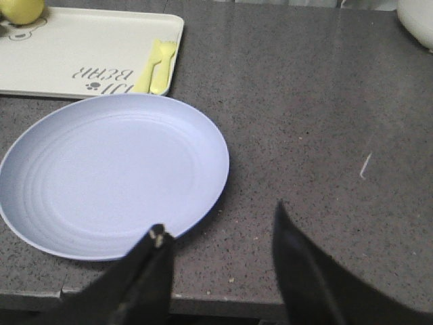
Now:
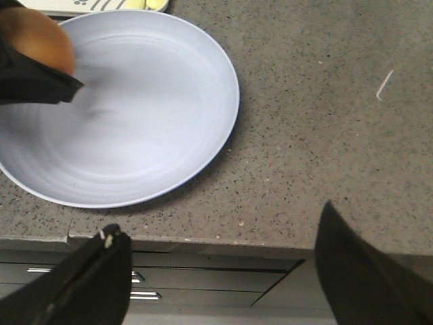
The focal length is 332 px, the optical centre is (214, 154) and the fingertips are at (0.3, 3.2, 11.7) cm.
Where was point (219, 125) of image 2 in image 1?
[210, 189]
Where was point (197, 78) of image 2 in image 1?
[192, 149]
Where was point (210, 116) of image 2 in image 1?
[202, 181]
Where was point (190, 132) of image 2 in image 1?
[184, 194]
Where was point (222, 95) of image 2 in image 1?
[214, 163]
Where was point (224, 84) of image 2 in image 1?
[215, 153]
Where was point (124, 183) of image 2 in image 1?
[119, 240]
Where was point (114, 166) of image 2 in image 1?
[110, 225]
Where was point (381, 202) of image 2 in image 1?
[364, 260]
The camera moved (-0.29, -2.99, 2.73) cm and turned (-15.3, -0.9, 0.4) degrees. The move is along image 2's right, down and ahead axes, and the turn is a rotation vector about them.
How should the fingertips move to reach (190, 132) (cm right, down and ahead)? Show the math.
Same point in image 1: (184, 194)
Lens distortion: small
Without the rotation = (184, 194) rotated by (15.3, 0.9, -0.4) degrees = (189, 105)
Parallax in y = 105 - 132 = -27 px
Pixels from centre = 105 - 154 = -49 px
Depth = (focal length * move down - pixels from centre * move ahead) / parallax = (332 * (-2.99) - (-49) * 2.73) / (-27) = (-992.68 - (-133.77)) / (-27) = -858.91 / (-27) = 31.8 cm
Right of the camera = (x - centre x) * depth / focal length = (190 - 214) * 31.8 / 332 = -2.3 cm
Down from the camera = (y - centre y) * depth / focal length = (132 - 154) * 31.8 / 332 = -2.1 cm
From the fingertips = (right, down, depth) - fingertips = (-2.3, -2.1, 31.8) - (0.3, 3.2, 11.7) = (-2.6, -5.3, 20.1) cm
Between the fingers? no
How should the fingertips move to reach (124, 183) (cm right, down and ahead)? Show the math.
Same point in image 1: (119, 240)
Lens distortion: small
Without the rotation = (119, 240) rotated by (15.3, 0.9, -0.4) degrees = (128, 150)
Parallax in y = 150 - 183 = -33 px
Pixels from centre = 150 - 154 = -4 px
Depth = (focal length * move down - pixels from centre * move ahead) / parallax = (332 * (-2.99) - (-4) * 2.73) / (-33) = (-992.68 - (-10.92)) / (-33) = -981.76 / (-33) = 29.8 cm
Right of the camera = (x - centre x) * depth / focal length = (124 - 214) * 29.8 / 332 = -8.1 cm
Down from the camera = (y - centre y) * depth / focal length = (183 - 154) * 29.8 / 332 = 2.6 cm
From the fingertips = (right, down, depth) - fingertips = (-8.1, 2.6, 29.8) - (0.3, 3.2, 11.7) = (-8.4, -0.6, 18.1) cm
Between the fingers? no
